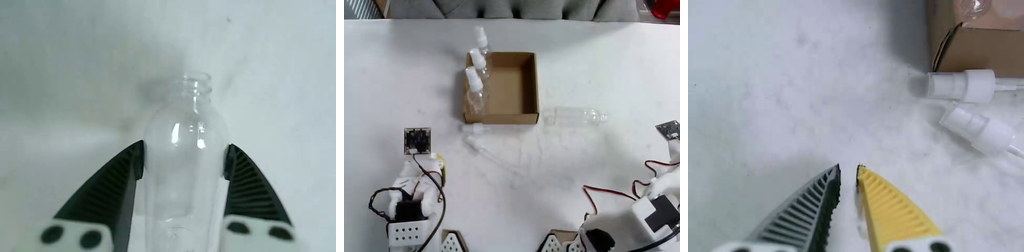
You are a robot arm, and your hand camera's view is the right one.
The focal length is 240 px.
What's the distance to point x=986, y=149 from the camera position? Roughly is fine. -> 6 inches
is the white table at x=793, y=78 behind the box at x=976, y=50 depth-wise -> Yes
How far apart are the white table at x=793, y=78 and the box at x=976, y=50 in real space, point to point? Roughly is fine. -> 5 inches
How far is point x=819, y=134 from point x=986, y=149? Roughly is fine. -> 5 inches
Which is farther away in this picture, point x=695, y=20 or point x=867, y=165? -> Point x=695, y=20
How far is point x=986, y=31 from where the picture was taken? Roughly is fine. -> 5 inches
